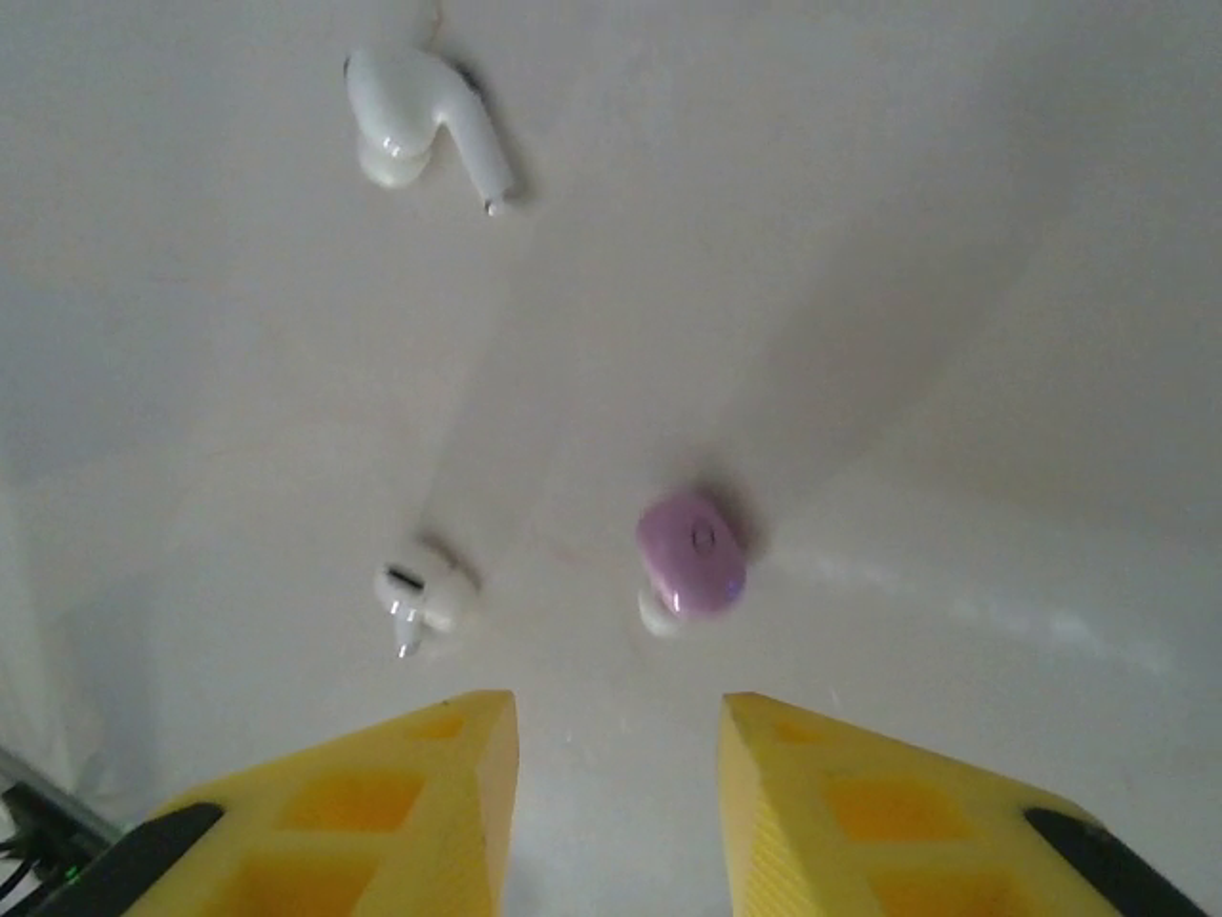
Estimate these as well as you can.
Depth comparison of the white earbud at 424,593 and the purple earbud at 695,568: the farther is the white earbud.
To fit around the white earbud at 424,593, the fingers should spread 1.9 cm.
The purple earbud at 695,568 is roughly 1.6 cm across.
